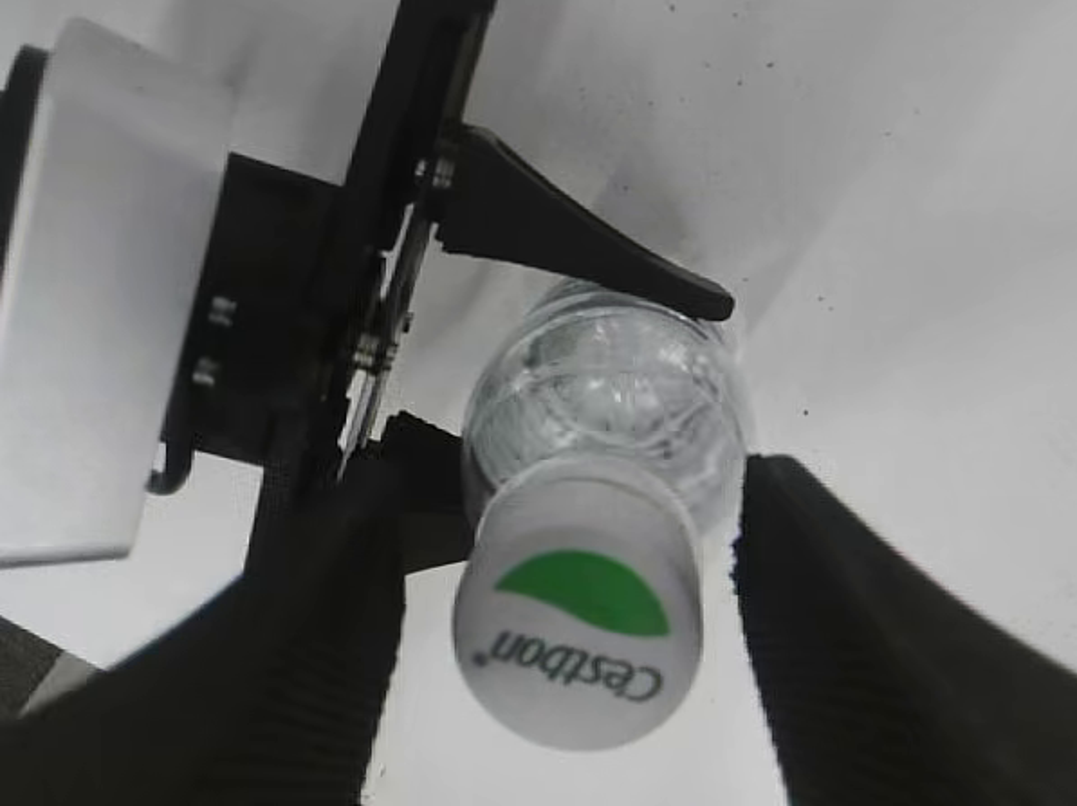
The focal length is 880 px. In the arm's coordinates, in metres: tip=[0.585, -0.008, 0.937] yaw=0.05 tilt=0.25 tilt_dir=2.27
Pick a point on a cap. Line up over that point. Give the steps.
Cap: at (572, 610)
Where the gripper would land: (573, 526)
Offset right in the picture ≈ 0.003 m
Offset up in the picture ≈ -0.003 m
Picture right, in the arm's axes = (cos(yaw), sin(yaw)) = (cos(0.05), sin(0.05)) = (0.999, 0.050)
Picture up, in the arm's axes = (-sin(yaw), cos(yaw)) = (-0.050, 0.999)
Move = offset right * picture right + offset up * picture up = 0.003 * (0.999, 0.050) + (-0.003) * (-0.050, 0.999) = (0.003, -0.003) m
New position = tip + move = (0.585, -0.008) + (0.003, -0.003) = (0.588, -0.011) m
Length of the move = sqrt(0.003^2 + (-0.003)^2) = 0.004 m
Lined up before the move (within 0.02 m)? 0.004 < 0.02, so yes
